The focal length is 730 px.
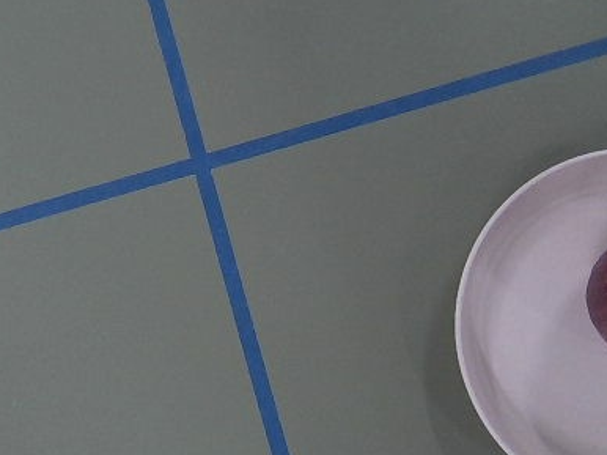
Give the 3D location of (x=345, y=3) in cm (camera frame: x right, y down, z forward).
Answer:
(2.5, -13.7, 45.9)

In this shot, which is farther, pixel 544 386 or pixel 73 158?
pixel 73 158

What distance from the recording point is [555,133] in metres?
0.44

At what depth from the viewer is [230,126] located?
45.0 centimetres

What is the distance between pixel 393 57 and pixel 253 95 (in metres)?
0.09

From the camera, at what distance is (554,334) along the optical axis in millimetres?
423

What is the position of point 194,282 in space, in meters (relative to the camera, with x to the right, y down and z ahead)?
(-0.066, 0.033, 0.437)

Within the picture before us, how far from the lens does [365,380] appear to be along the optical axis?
1.397 feet

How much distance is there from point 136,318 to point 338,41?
20.9cm

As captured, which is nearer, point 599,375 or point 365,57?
point 599,375

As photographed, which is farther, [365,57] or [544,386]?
[365,57]

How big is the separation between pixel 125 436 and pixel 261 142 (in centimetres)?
19.4

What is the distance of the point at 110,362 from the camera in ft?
1.42

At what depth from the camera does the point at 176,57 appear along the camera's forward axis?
1.501 feet

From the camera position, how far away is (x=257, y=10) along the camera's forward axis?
0.46 meters

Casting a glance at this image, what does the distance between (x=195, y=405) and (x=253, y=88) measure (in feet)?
0.64

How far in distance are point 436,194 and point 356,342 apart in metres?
0.10

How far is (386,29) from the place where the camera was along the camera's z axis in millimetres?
456

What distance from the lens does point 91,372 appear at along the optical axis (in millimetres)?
431

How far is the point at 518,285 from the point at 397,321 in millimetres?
73

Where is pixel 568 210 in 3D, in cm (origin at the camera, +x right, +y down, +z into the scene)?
(15.4, -1.0, 43.0)
